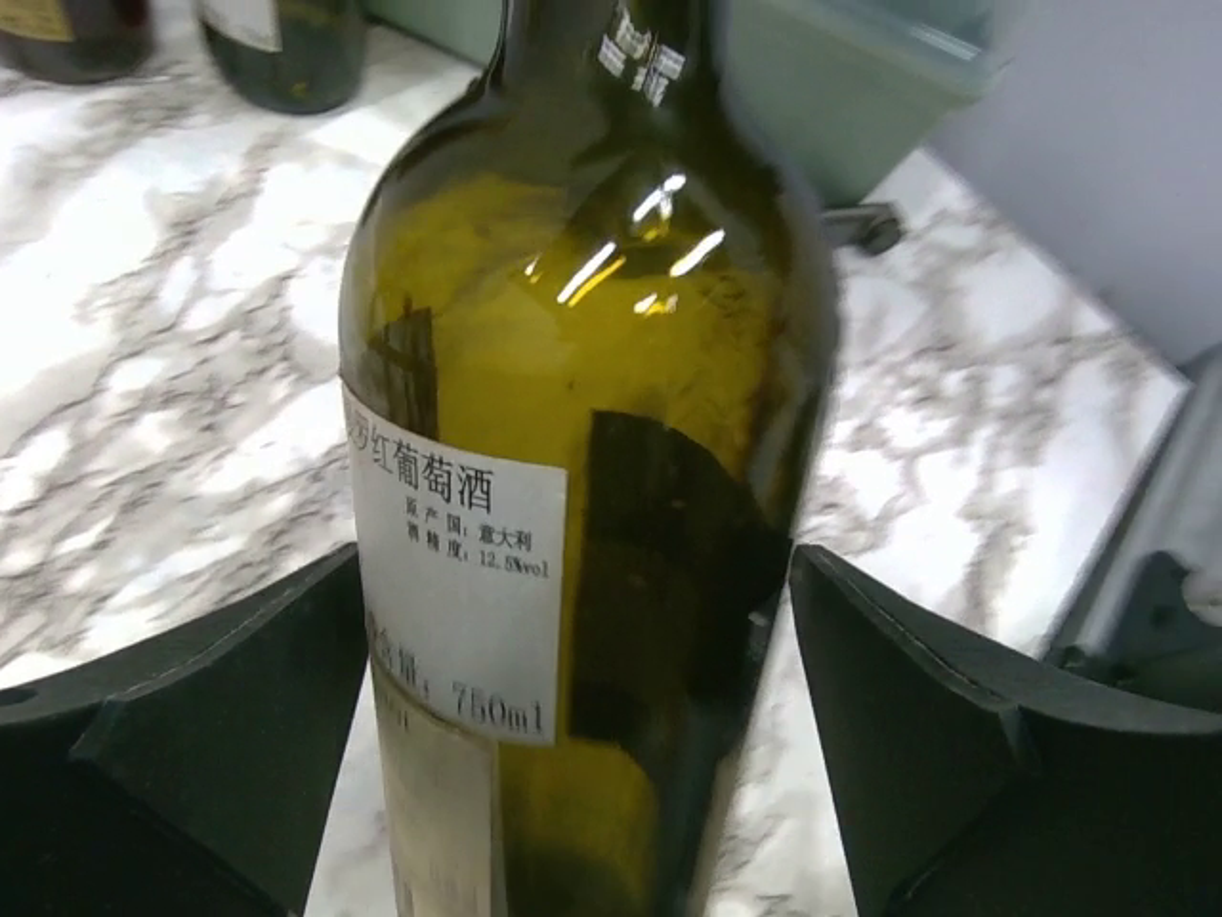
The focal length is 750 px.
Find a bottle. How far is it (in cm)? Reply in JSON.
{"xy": [291, 56], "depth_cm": 32.9}
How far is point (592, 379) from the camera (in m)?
0.081
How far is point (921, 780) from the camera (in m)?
0.086
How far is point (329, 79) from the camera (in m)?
0.349
